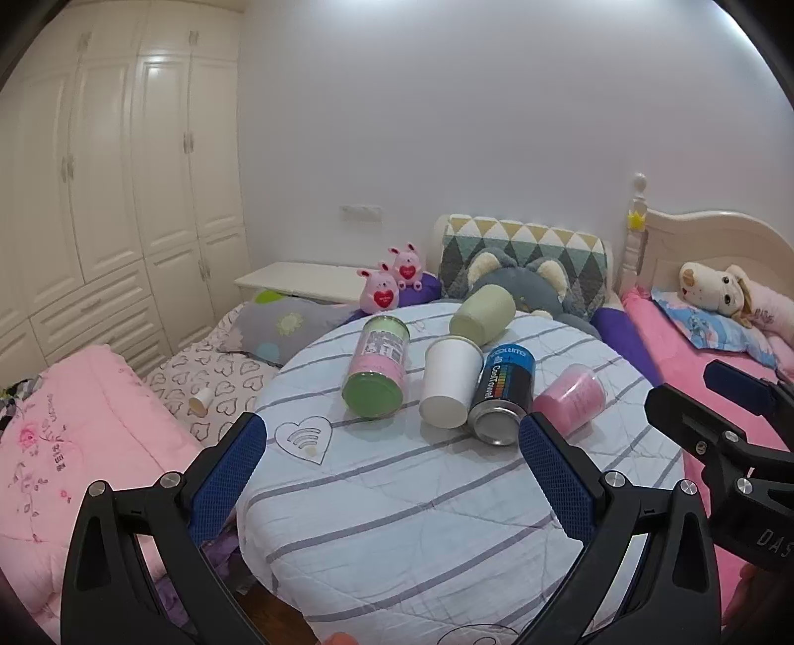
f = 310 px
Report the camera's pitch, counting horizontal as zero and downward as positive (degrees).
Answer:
28
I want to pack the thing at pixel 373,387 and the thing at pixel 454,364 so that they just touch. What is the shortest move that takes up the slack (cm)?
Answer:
1.9
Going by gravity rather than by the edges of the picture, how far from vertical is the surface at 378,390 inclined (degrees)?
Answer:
3
